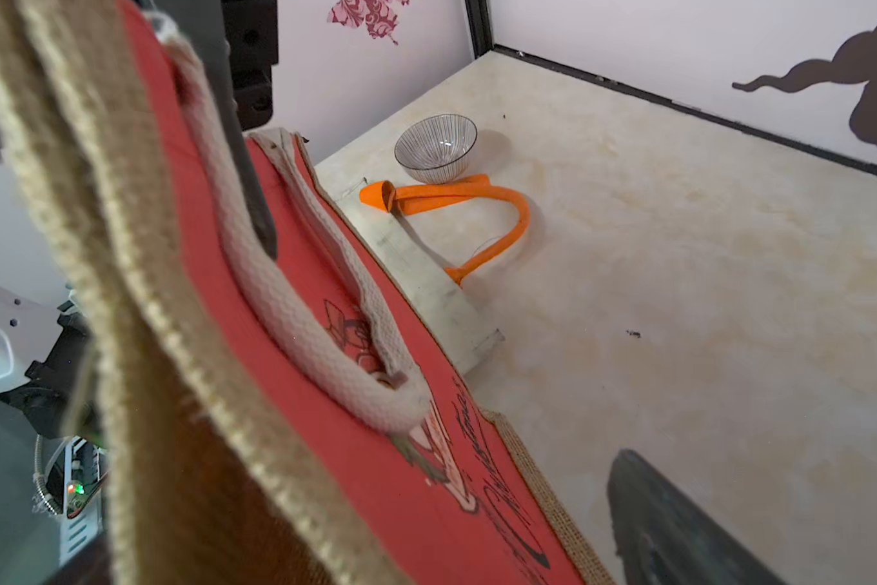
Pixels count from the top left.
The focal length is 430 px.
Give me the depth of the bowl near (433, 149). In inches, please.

Approximately 24.8 in

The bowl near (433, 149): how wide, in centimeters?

Approximately 10.3 cm

